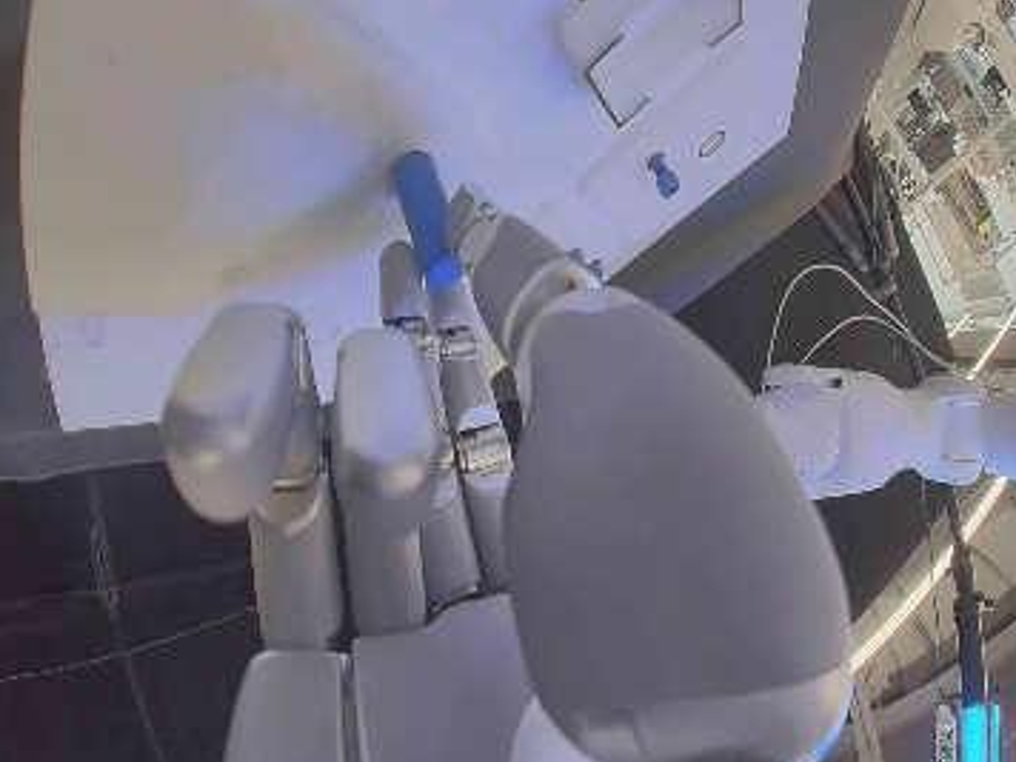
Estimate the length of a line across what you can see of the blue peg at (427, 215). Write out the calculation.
Physical size ≈ 4.3 cm
Endpoints: (408, 155), (449, 286)
Size in pixels = √((449 − 408)² + (286 − 155)²) = 137 px
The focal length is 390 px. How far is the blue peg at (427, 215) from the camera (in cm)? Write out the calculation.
Depth = focal length × physical size ÷ size in pixels = 390 × 4.3 ÷ 137 = 12.2 cm
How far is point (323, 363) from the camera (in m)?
0.22
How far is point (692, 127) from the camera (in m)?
0.21
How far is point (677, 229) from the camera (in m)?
0.35
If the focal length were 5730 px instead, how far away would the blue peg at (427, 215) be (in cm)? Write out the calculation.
Depth = focal length × physical size ÷ size in pixels = 5730 × 4.3 ÷ 137 = 179.8 cm
